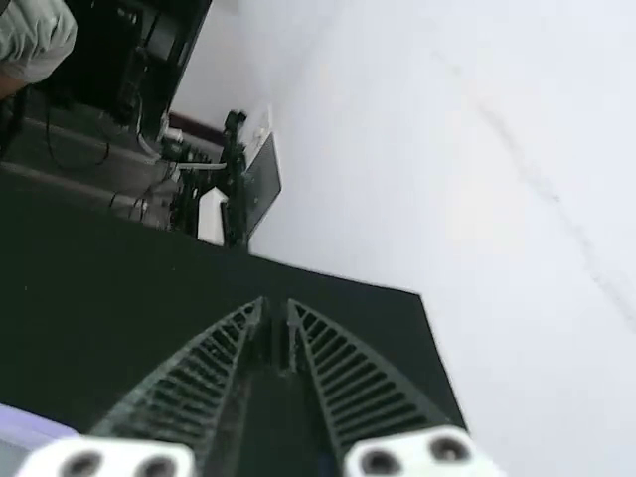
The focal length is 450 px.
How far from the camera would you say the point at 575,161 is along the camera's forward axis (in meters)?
0.488

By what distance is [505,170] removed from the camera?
1.840 ft

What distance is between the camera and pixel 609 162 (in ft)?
1.504

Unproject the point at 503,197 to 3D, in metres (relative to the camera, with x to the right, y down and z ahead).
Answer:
(0.234, -0.043, 0.556)

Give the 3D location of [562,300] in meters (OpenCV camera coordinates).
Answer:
(0.261, 0.071, 0.473)

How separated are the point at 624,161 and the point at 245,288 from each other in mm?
395

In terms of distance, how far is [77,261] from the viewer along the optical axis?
39.5 centimetres

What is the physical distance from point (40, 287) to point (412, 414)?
0.368 m

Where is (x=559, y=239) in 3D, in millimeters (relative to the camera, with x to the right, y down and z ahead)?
(266, 8, 488)

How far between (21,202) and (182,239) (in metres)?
0.143

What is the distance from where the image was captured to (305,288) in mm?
480

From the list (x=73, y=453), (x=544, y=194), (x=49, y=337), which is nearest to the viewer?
(x=73, y=453)

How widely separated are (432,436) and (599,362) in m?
0.445

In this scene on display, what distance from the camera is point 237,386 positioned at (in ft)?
0.315

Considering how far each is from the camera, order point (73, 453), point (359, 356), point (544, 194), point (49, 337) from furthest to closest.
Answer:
point (544, 194) > point (49, 337) > point (359, 356) > point (73, 453)

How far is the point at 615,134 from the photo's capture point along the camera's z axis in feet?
1.501

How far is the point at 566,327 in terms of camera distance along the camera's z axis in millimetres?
465

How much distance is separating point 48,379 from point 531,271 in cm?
47.7

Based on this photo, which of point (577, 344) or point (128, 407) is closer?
point (128, 407)

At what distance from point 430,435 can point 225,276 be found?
0.387 m

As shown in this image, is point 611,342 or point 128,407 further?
point 611,342

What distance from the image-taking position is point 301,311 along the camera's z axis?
124mm

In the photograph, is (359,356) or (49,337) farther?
(49,337)
